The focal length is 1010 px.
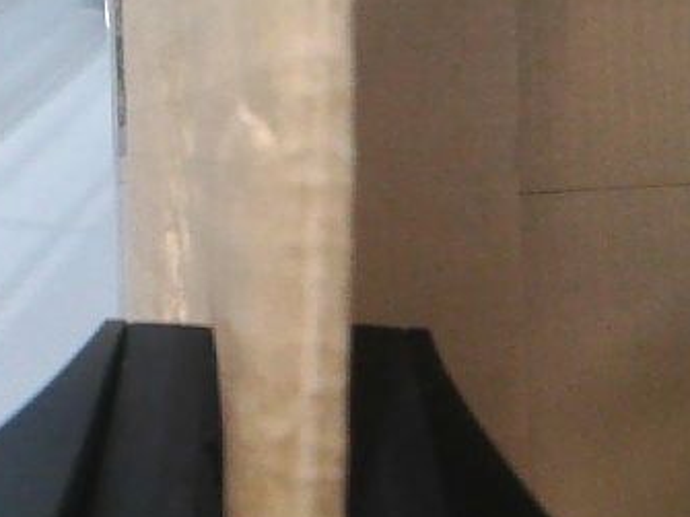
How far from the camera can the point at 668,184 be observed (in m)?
0.38

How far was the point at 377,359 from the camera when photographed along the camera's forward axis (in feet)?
0.34

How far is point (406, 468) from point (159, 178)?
0.09 metres

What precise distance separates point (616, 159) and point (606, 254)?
34 mm

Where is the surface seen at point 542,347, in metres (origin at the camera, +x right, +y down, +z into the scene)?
(0.068, 0.030, 0.372)

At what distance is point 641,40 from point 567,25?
0.096ft

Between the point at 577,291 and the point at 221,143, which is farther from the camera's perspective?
the point at 577,291

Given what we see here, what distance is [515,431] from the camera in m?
0.37

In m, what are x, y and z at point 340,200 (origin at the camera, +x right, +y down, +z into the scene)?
(0.000, -0.005, 0.086)

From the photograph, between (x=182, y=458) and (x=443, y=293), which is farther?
(x=443, y=293)

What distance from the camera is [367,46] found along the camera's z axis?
345mm

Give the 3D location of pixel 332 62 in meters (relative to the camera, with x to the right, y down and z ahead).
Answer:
(-0.001, -0.016, 0.086)

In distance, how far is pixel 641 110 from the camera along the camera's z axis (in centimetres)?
37.5

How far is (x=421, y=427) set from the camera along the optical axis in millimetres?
95

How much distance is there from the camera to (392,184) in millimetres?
348

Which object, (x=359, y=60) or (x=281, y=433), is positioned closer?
(x=281, y=433)

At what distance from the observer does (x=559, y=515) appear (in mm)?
384

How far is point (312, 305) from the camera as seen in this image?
87mm

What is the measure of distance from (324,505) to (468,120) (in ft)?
0.93

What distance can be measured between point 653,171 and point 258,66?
0.31m
